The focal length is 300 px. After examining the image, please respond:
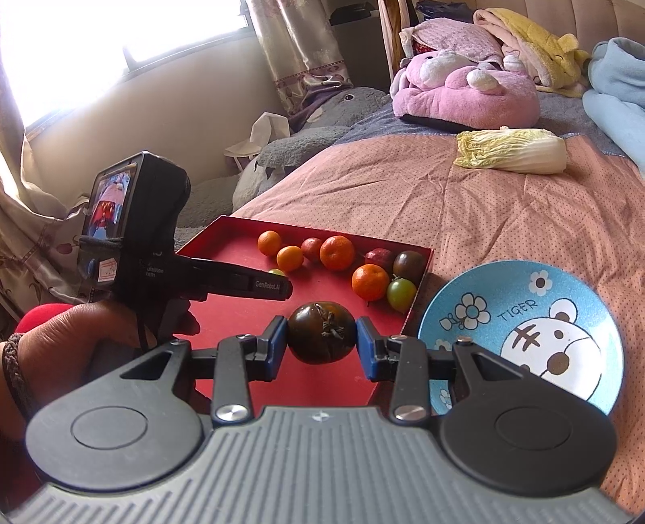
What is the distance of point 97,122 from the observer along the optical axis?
0.887 meters

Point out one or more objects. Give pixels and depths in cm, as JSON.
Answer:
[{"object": "dark brown tomato", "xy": [321, 332], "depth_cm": 12.6}, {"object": "blue tiger plate", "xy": [524, 322], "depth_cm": 24.2}]

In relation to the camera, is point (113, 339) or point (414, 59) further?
point (414, 59)

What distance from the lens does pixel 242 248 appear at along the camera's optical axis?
439mm

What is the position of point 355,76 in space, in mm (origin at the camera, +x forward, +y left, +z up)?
(1459, -187, 972)

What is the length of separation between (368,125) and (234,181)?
667mm

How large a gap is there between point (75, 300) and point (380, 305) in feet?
2.693

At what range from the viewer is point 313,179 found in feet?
1.798

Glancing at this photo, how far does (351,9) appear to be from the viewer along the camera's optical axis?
4.402 ft

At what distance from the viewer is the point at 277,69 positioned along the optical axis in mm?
1430

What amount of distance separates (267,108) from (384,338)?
1.677 m

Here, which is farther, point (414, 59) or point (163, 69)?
point (163, 69)

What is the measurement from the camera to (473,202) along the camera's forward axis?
396mm

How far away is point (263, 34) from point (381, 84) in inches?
27.84

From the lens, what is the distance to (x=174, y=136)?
1180mm

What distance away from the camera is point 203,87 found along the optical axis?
1.218 m

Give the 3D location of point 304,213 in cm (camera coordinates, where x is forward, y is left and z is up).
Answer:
(47.4, 2.8, 6.2)

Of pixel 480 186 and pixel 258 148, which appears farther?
pixel 258 148
